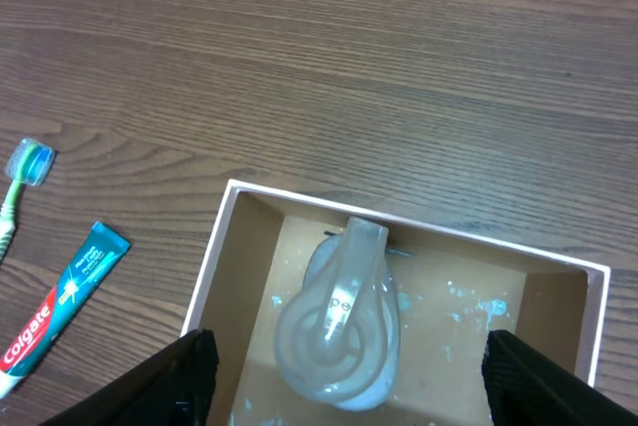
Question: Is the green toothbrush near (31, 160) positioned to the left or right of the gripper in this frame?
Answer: Left.

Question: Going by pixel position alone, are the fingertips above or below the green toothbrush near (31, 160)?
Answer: Below.

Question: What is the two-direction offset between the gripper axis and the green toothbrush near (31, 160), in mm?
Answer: Left: 266 mm, down: 23 mm.

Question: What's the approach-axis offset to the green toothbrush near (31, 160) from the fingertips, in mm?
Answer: 236 mm.

